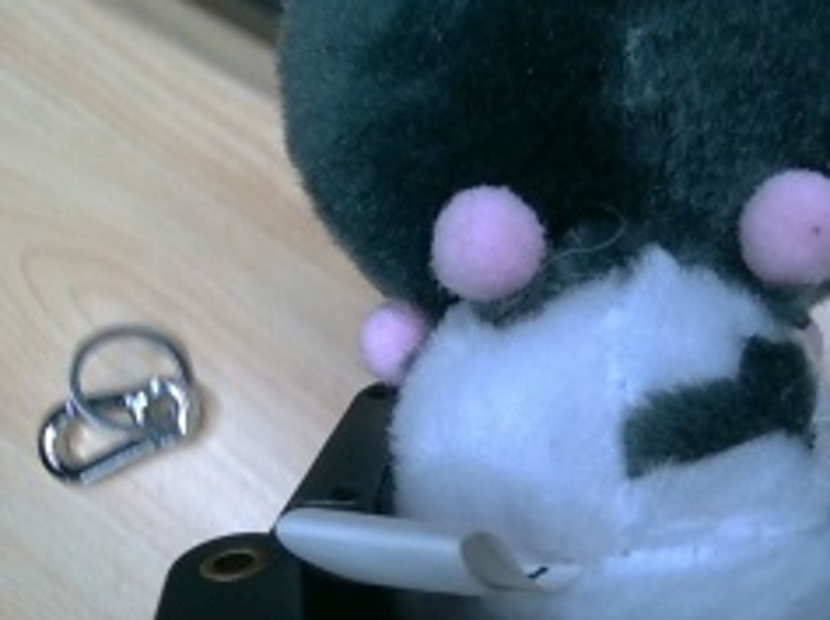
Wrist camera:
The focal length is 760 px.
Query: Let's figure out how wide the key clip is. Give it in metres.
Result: The width of the key clip is 0.047 meters.
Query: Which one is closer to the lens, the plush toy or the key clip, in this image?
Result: Of the plush toy and the key clip, nearest the camera position is the plush toy.
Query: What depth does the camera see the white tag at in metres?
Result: The depth at the white tag is 0.068 meters.
